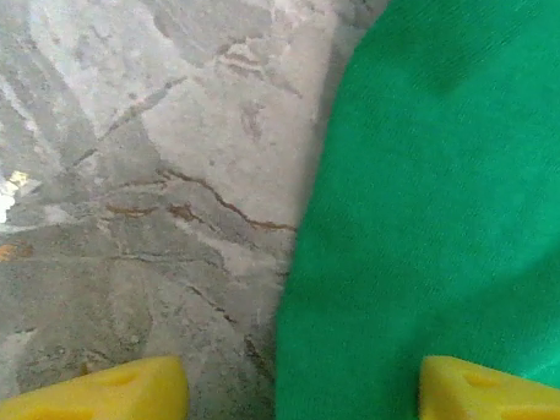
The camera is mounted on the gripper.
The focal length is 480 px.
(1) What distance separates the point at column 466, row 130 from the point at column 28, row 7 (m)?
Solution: Around 0.073 m.
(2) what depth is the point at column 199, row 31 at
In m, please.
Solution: Around 0.073 m.
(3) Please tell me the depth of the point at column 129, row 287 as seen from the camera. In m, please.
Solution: Around 0.085 m.
